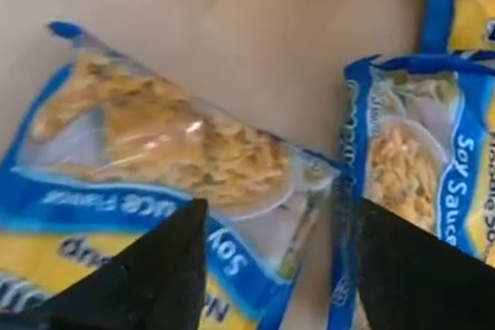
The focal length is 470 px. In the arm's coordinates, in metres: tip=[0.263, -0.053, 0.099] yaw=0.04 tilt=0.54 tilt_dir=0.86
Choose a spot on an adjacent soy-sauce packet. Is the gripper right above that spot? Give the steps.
Adjacent soy-sauce packet: pixel (421, 195)
Spot straight below the gripper: (183, 190)
Error right in the picture ≈ 0.113 m
Error up in the picture ≈ -0.006 m
Picture right, in the arm's axes = (cos(yaw), sin(yaw)) = (cos(0.04), sin(0.04)) = (0.999, 0.040)
Picture up, in the arm's axes = (-sin(yaw), cos(yaw)) = (-0.040, 0.999)
Move = error right × picture right + error up × picture up = 0.113 × (0.999, 0.040) + (-0.006) × (-0.040, 0.999) = (0.113, -0.001) m
Goal = tip + move = (0.263, -0.053) + (0.113, -0.001) = (0.376, -0.054) m
Length of the move = √(0.113² + (-0.001)²) = 0.113 m
Lined up (within 0.02 m)? 0.113 ≥ 0.02, so no
